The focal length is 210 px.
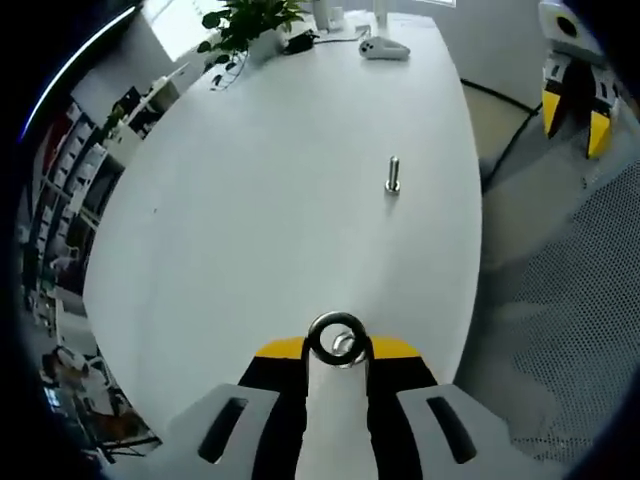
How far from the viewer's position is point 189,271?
282mm

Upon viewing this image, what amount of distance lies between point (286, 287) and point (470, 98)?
210.6 cm

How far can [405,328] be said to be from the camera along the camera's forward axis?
20.6 cm

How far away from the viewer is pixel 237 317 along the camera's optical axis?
0.244 metres

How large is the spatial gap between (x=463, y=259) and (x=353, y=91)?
379 mm

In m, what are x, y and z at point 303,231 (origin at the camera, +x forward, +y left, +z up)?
(0.265, 0.037, 0.016)

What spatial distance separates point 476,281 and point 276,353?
0.749 ft

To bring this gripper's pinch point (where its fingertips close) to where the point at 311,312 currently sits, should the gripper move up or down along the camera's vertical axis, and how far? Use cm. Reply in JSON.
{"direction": "down", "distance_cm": 2.7}

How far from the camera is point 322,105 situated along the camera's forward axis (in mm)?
352

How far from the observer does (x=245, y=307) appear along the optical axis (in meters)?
0.246

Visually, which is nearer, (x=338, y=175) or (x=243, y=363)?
(x=243, y=363)

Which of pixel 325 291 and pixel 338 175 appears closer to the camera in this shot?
pixel 325 291

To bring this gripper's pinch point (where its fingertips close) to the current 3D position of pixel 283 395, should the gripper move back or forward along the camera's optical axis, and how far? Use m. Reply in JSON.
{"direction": "back", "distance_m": 0.066}

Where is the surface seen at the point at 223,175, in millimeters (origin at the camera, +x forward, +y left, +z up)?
(334, 199, 125)

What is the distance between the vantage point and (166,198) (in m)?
0.361

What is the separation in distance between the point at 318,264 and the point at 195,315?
0.206 meters

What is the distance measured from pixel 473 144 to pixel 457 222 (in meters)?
0.160

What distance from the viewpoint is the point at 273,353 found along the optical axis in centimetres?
8.7

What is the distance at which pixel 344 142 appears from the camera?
30.5 centimetres

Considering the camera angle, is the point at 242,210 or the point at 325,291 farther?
the point at 242,210

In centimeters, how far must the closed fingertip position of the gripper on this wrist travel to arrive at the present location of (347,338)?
9.6

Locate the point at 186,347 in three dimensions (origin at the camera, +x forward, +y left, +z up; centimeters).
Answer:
(24.1, 22.6, -15.9)

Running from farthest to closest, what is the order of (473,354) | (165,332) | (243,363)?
(165,332) > (243,363) > (473,354)

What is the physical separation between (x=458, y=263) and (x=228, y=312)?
0.296 m

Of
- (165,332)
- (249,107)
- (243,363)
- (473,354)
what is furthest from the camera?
(249,107)

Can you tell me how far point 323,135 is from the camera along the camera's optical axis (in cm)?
31.8

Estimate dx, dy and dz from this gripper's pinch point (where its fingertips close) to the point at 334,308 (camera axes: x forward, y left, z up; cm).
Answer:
(10.3, -0.4, -2.1)
